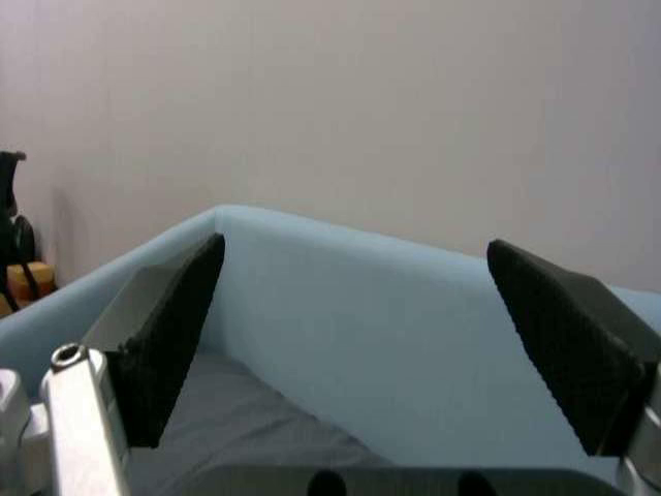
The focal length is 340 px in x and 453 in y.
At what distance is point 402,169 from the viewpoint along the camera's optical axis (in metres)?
0.85

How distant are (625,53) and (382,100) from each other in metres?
0.48

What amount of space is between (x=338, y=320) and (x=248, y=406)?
285 mm

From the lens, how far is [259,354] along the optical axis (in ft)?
3.45

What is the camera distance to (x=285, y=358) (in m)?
0.98

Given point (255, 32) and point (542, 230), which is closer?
point (542, 230)

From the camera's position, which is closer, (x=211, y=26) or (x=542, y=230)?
(x=542, y=230)

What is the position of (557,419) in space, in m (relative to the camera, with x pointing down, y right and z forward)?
(0.223, 0.403, 0.583)

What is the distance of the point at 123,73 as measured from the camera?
1637 mm

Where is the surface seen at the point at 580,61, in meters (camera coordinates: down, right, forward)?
(-0.266, 0.478, 0.626)

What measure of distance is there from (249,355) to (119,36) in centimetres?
141.4

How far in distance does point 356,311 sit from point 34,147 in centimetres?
286.2

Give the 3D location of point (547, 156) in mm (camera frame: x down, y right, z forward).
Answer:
(-141, 444, 669)

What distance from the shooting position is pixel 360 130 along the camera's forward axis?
3.005 feet

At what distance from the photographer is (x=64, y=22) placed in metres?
1.95

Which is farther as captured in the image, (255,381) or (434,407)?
(255,381)

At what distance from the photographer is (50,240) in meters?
2.47

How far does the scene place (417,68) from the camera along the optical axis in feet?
2.66

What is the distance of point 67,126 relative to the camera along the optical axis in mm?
2100

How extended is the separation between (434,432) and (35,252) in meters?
3.25

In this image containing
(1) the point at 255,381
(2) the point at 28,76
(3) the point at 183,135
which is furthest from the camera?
(2) the point at 28,76

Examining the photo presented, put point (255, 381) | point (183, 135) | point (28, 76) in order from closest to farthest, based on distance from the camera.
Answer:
point (255, 381), point (183, 135), point (28, 76)

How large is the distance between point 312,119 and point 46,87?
7.393ft
